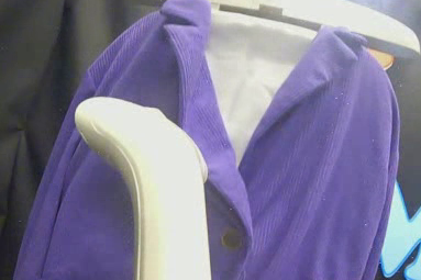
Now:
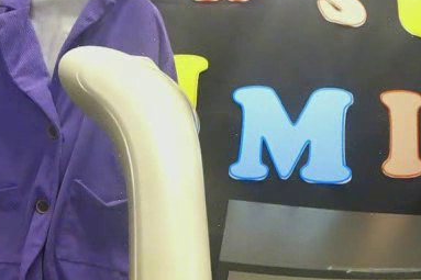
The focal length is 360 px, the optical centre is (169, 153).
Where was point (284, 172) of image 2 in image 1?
[389, 270]
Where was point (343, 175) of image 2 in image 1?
out of view
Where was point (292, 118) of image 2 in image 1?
[410, 212]
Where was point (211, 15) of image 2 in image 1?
hidden
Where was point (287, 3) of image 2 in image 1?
[419, 81]
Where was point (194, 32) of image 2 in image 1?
hidden
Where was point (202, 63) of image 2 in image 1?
hidden
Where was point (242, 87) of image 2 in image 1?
hidden
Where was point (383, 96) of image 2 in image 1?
out of view
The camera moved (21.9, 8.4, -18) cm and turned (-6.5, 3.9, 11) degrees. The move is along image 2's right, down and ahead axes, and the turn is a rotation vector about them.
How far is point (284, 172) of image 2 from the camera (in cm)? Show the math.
Match in image 1: (389, 270)
Lens distortion: too large to triangulate
Depth by eye ≈ 97.6 cm
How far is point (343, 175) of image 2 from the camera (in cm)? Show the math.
Match in image 1: out of view, so can't triangulate
Depth by eye ≈ 95.1 cm
